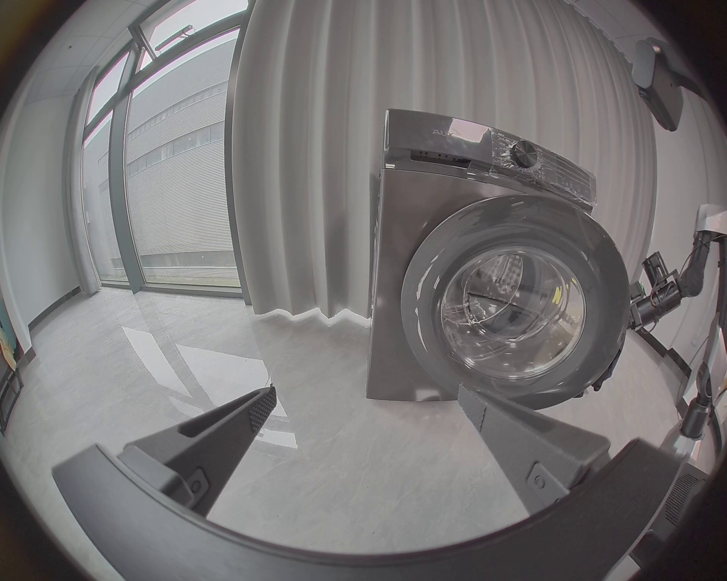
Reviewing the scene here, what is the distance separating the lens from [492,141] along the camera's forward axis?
0.942ft

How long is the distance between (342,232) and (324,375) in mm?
647

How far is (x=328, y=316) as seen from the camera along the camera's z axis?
1.09 meters

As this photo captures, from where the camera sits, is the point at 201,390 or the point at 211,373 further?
the point at 211,373

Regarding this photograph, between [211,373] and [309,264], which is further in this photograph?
[309,264]

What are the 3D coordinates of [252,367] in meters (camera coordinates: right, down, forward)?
(-0.478, 0.336, 0.752)

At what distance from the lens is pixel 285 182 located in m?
0.79

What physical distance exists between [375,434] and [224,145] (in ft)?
4.83

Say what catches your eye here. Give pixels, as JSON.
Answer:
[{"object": "open door", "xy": [522, 303]}]

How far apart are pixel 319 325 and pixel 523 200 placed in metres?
1.01

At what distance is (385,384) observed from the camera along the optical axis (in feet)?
1.98

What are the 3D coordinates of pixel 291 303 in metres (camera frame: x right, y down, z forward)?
(-0.397, 0.071, 1.052)

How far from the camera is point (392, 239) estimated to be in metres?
0.40

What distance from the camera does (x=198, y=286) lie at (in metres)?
1.29

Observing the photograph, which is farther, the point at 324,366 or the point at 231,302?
the point at 231,302

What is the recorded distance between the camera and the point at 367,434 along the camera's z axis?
544mm

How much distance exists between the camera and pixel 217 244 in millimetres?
1125

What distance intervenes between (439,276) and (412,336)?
0.524 feet
